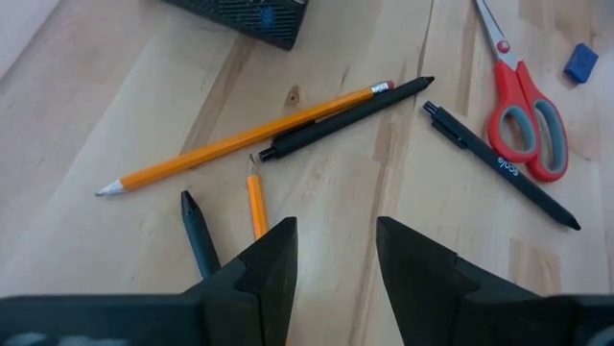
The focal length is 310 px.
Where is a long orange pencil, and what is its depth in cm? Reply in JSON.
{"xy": [241, 140], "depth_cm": 17.3}
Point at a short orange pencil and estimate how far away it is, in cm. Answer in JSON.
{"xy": [256, 204], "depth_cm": 16.5}
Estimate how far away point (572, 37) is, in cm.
30.0
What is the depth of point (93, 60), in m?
0.170
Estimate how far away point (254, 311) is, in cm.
5.4
